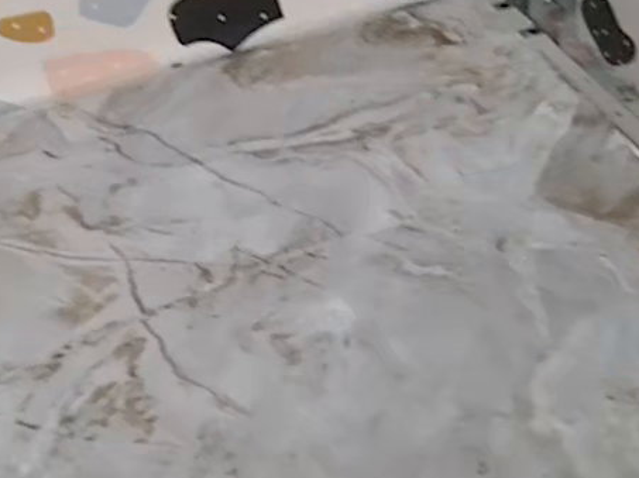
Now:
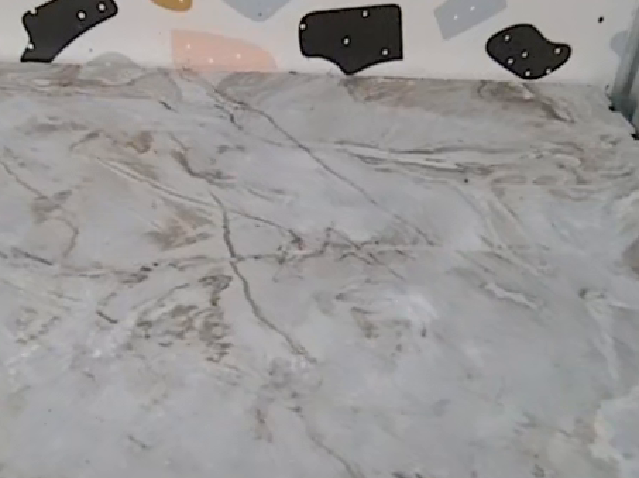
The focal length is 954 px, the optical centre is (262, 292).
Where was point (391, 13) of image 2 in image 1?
out of view
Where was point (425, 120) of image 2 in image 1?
[314, 88]
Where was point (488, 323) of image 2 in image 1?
[410, 310]
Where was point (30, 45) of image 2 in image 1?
out of view
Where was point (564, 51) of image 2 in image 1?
out of view
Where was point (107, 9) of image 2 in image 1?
out of view
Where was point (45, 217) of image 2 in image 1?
out of view
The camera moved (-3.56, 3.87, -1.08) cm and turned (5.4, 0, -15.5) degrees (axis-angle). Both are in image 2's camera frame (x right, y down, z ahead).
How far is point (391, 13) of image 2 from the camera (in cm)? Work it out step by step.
Same point in image 1: out of view, so can't triangulate
Estimated depth ≈ 50.3 cm
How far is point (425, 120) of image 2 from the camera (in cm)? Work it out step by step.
Same point in image 1: (314, 88)
Lens distortion: small, but non-square pixels can throw off triangulation
Estimated depth ≈ 44.5 cm
